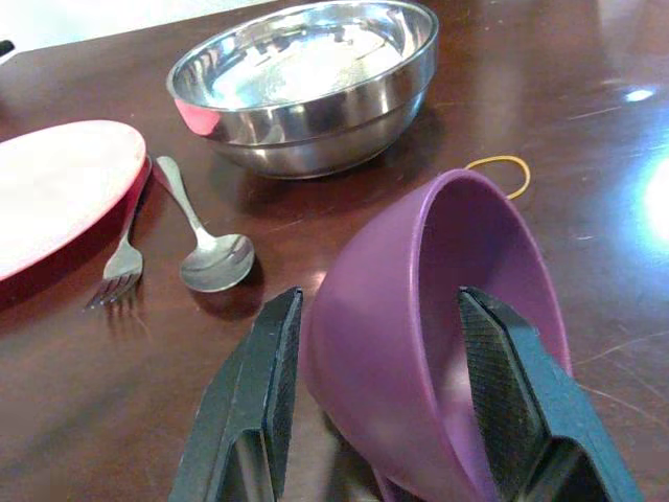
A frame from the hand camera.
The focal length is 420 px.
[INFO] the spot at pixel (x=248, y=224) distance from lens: 11 inches
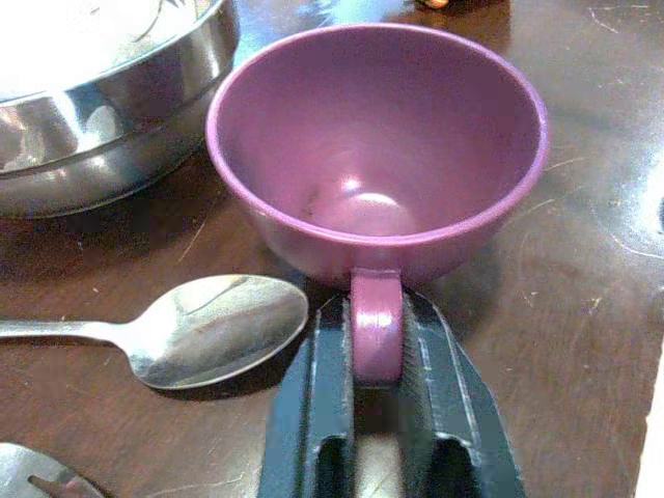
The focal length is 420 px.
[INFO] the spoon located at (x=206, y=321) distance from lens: 6 inches
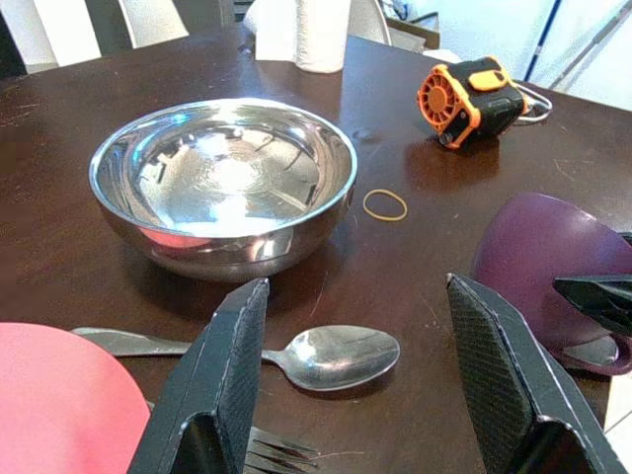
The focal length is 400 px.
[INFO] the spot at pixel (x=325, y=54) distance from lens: 23 inches
